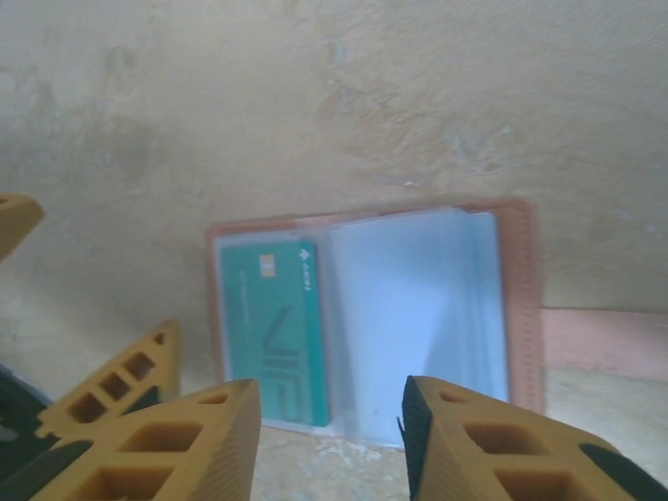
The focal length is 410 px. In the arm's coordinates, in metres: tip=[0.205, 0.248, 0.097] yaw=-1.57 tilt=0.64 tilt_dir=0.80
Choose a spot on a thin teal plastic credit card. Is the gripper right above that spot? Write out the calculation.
Thin teal plastic credit card: pixel (277, 334)
Spot straight below the gripper: (428, 327)
Gap right in the picture ≈ -0.072 m
Gap up in the picture ≈ -0.011 m
Picture right, in the arm's axes = (cos(yaw), sin(yaw)) = (cos(-1.57), sin(-1.57)) = (0.001, -1.000)
Picture up, in the arm's axes = (-sin(yaw), cos(yaw)) = (1.000, 0.001)
Move = gap right × picture right + gap up × picture up = -0.072 × (0.001, -1.000) + (-0.011) × (1.000, 0.001) = (-0.011, 0.072) m
Goal = tip + move = (0.205, 0.248) + (-0.011, 0.072) = (0.194, 0.320) m
Distance to move = √((-0.011)² + 0.072²) = 0.073 m
Lined up (within 0.02 m)? 0.073 ≥ 0.02, so no
